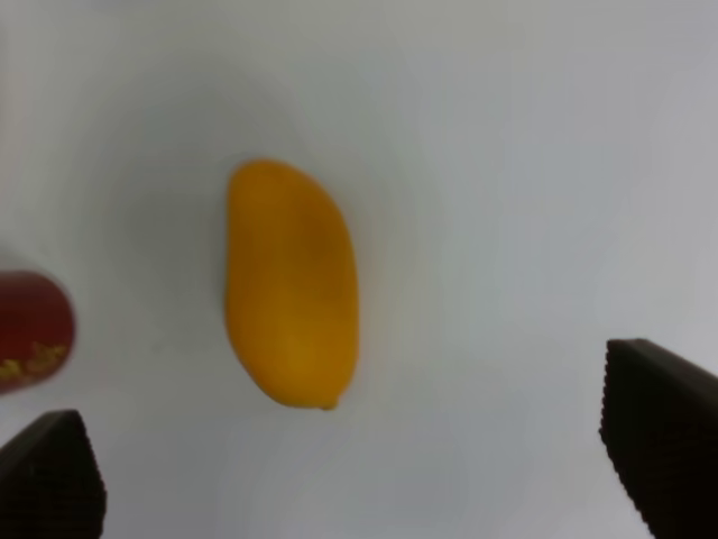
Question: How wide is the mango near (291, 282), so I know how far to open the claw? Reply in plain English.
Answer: The real width of the mango near (291, 282) is roughly 6.4 centimetres.

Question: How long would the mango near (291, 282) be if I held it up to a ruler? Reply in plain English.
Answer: Along its longest axis, the mango near (291, 282) measures 11.8 centimetres.

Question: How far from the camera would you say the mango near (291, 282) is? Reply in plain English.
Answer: The distance between the lens and the mango near (291, 282) is 31.8 centimetres.

